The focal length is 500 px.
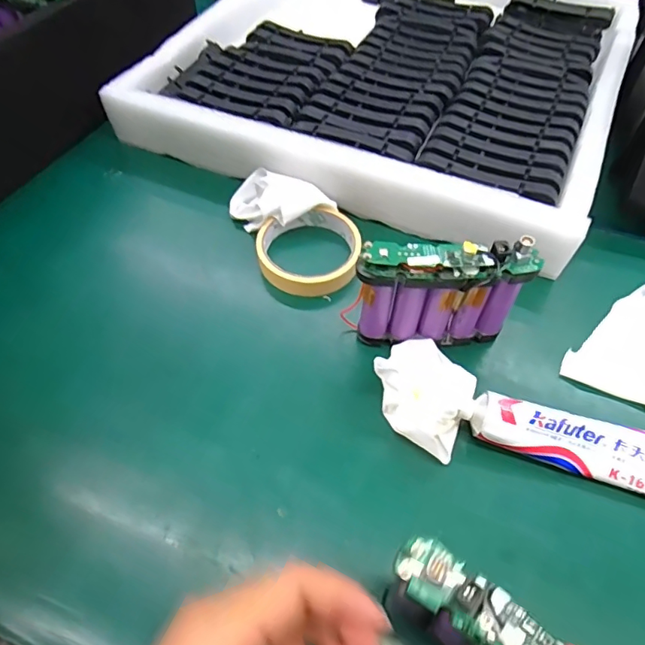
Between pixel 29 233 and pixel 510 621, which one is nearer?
pixel 510 621

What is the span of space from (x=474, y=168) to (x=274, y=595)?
37.6 cm

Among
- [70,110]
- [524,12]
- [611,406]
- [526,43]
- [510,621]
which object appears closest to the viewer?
[510,621]

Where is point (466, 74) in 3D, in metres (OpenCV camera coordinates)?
(0.150, -0.258, 0.524)

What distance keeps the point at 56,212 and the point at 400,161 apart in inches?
12.75

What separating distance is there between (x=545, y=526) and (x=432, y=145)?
12.70 inches

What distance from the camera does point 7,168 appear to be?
0.477 meters

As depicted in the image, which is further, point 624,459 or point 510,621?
point 624,459

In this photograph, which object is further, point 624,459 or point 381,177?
point 381,177

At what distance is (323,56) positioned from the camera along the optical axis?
0.542 m

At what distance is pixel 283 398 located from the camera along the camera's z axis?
14.60 inches

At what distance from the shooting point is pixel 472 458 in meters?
0.337

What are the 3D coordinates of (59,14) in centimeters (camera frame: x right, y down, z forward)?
(-23.8, -27.8, 45.5)

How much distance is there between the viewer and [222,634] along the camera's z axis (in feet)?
0.602

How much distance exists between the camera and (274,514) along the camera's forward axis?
0.316 metres

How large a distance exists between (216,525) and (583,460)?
0.234 m

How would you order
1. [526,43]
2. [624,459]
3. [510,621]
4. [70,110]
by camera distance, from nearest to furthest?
[510,621] < [624,459] < [70,110] < [526,43]

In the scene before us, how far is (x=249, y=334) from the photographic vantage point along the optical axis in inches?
16.01

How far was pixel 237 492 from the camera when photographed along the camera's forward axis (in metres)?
0.326

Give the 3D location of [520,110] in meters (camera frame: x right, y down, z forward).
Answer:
(0.192, -0.206, 0.489)

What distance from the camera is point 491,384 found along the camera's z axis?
14.39 inches

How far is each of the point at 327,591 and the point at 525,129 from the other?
1.440 feet
